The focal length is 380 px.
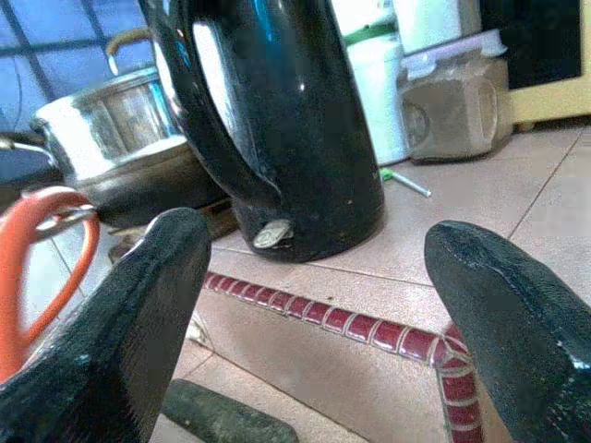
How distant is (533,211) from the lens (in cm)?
30.6

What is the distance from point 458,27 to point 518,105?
13.8 centimetres

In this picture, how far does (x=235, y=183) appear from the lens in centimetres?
27.3

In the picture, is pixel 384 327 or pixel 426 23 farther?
pixel 426 23

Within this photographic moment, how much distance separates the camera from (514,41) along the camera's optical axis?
457mm

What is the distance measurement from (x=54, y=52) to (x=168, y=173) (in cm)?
49.0

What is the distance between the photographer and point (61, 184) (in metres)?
0.464

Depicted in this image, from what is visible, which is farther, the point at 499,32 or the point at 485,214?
the point at 499,32

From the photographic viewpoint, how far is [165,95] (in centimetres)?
23.9

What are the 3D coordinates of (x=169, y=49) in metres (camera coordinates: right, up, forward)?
(-0.079, 0.105, 0.226)

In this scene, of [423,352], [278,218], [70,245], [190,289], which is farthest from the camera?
[70,245]

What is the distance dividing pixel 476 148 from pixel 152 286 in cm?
45.8

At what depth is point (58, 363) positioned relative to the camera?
0.178 ft

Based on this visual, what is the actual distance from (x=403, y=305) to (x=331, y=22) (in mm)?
236

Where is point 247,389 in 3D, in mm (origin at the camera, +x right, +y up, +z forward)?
(-49, -162, 348)

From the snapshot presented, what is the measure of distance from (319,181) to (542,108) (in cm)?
34.7

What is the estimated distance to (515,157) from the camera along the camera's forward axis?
433 mm

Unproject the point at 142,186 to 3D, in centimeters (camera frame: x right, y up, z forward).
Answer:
(-16.7, 3.5, 39.5)

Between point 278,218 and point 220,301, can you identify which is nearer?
point 278,218

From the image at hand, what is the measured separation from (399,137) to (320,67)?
10.08 inches

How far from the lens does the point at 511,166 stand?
0.411 m

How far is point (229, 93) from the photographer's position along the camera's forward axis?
0.292 metres

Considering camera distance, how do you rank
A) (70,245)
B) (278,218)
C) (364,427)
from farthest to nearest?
(70,245) → (278,218) → (364,427)
